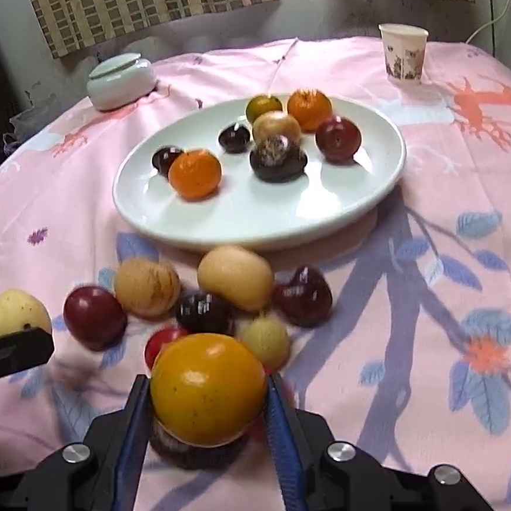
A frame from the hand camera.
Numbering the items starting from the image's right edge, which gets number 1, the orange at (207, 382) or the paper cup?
The paper cup
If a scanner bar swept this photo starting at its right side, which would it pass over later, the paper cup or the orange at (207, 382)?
The orange
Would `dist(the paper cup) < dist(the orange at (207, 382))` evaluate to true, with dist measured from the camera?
No
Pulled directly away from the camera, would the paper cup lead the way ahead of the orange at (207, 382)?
Yes
